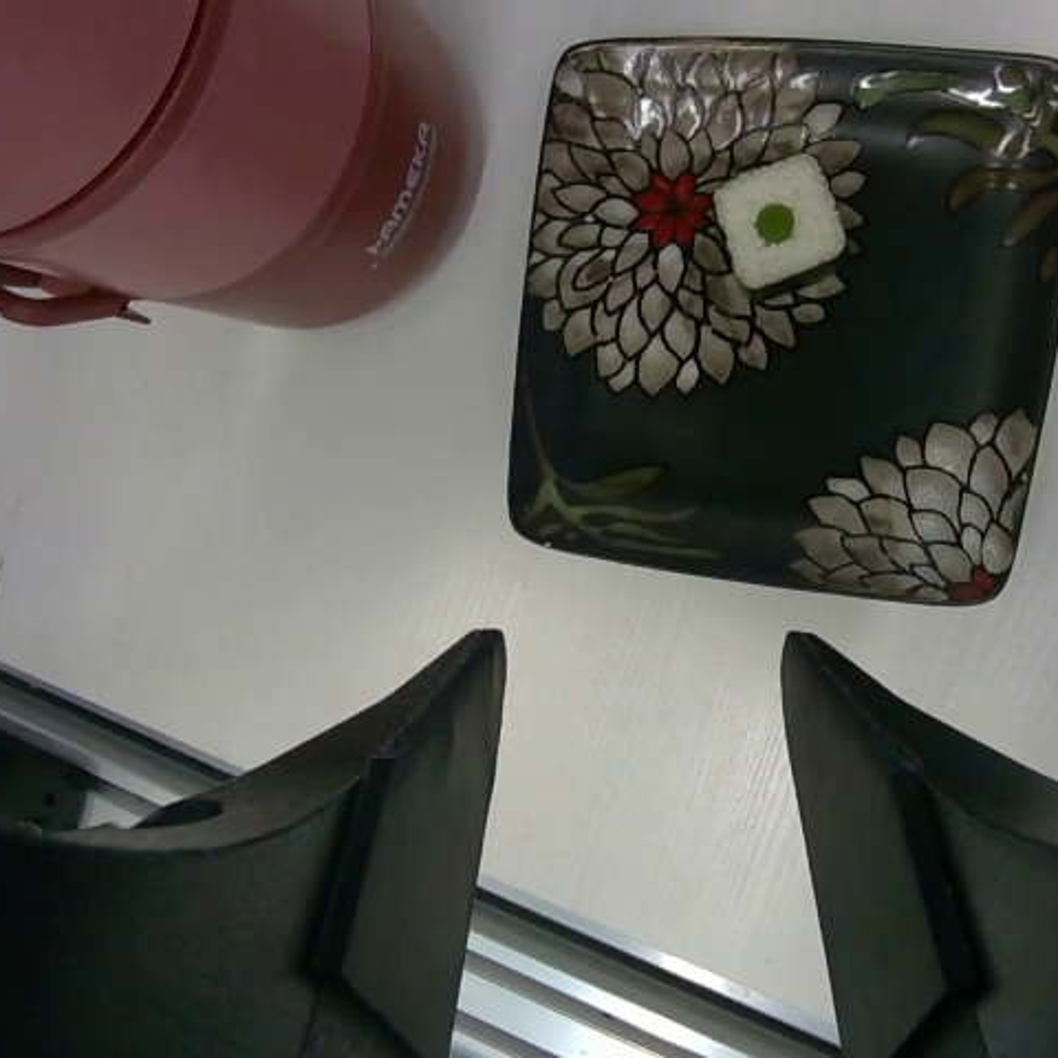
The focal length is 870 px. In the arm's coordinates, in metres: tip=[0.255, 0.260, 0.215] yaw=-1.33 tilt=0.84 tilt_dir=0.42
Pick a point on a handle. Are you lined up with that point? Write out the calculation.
Handle: pixel (76, 303)
Spot straight below the gripper: (742, 566)
Error right in the image ≈ -0.195 m
Error up in the image ≈ 0.088 m
Image right, in the arm's axes = (cos(yaw), sin(yaw)) = (cos(-1.33), sin(-1.33)) = (0.238, -0.971)
Image up, in the arm's axes = (-sin(yaw), cos(yaw)) = (0.971, 0.238)
Move = error right × image right + error up × image up = -0.195 × (0.238, -0.971) + 0.088 × (0.971, 0.238) = (0.039, 0.210) m
Target = tip + move = (0.255, 0.260) + (0.039, 0.210) = (0.294, 0.470) m
Distance to move = √(0.039² + 0.210²) = 0.214 m
Lined up (within 0.02 m)? 0.214 ≥ 0.02, so no
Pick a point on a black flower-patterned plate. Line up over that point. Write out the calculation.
Black flower-patterned plate: pixel (829, 435)
Spot straight below the gripper: (742, 566)
Error right in the image ≈ 0.033 m
Error up in the image ≈ 0.050 m
Image right, in the arm's axes = (cos(yaw), sin(yaw)) = (cos(-1.33), sin(-1.33)) = (0.238, -0.971)
Image up, in the arm's axes = (-sin(yaw), cos(yaw)) = (0.971, 0.238)
Move = error right × image right + error up × image up = 0.033 × (0.238, -0.971) + 0.050 × (0.971, 0.238) = (0.056, -0.020) m
Target = tip + move = (0.255, 0.260) + (0.056, -0.020) = (0.311, 0.240) m
Distance to move = √(0.056² + (-0.020)²) = 0.059 m
Lined up before the move (within 0.02 m)? 0.059 ≥ 0.02, so no
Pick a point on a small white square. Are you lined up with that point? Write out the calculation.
Small white square: pixel (776, 210)
Spot straight below the gripper: (742, 566)
Error right in the image ≈ 0.014 m
Error up in the image ≈ 0.127 m
Image right, in the arm's axes = (cos(yaw), sin(yaw)) = (cos(-1.33), sin(-1.33)) = (0.238, -0.971)
Image up, in the arm's axes = (-sin(yaw), cos(yaw)) = (0.971, 0.238)
Move = error right × image right + error up × image up = 0.014 × (0.238, -0.971) + 0.127 × (0.971, 0.238) = (0.127, 0.017) m
Target = tip + move = (0.255, 0.260) + (0.127, 0.017) = (0.382, 0.277) m
Distance to move = √(0.127² + 0.017²) = 0.128 m
Lined up (within 0.02 m)? 0.128 ≥ 0.02, so no
